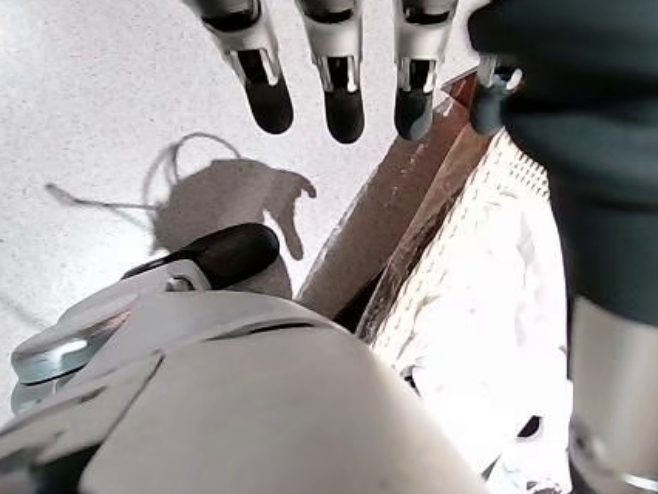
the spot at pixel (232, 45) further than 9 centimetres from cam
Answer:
Yes
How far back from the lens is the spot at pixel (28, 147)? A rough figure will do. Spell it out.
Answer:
Fifty-six centimetres
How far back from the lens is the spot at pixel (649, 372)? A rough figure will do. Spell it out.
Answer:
Eight centimetres
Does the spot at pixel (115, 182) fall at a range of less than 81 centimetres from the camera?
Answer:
Yes
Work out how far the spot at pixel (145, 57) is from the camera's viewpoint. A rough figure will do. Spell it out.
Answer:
Fifty-seven centimetres
